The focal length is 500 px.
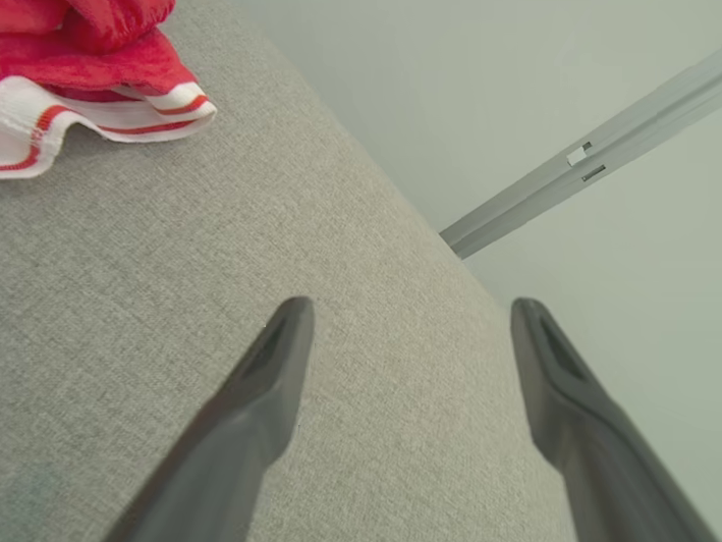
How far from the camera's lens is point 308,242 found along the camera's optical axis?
0.262 meters

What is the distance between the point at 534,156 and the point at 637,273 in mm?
248

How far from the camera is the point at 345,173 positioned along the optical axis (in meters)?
0.336

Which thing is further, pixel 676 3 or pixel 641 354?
pixel 641 354

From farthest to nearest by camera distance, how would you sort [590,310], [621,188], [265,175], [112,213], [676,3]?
[590,310] > [621,188] > [676,3] > [265,175] > [112,213]

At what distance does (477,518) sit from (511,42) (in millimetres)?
556

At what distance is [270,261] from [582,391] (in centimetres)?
17.3

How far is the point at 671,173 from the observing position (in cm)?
63.6

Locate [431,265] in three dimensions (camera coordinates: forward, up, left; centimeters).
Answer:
(36.3, 0.4, -5.3)

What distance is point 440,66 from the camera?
64.0 centimetres

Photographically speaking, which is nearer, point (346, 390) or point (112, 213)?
point (112, 213)

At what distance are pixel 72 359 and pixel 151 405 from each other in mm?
27

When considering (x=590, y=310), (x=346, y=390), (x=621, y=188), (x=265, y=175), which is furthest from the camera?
(x=590, y=310)

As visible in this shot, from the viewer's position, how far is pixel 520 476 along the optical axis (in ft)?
0.980

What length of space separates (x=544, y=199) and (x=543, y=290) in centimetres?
16.4

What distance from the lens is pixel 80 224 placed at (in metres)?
0.173

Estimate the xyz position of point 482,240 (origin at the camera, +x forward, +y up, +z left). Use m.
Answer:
(0.775, 0.047, -0.193)

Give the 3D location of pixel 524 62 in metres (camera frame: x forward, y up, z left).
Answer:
(0.614, 0.261, -0.206)

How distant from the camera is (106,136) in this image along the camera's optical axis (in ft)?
0.604

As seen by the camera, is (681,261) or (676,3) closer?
(676,3)

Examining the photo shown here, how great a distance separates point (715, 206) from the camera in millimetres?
643

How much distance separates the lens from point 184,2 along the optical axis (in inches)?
11.57

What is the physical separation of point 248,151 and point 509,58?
0.473 metres
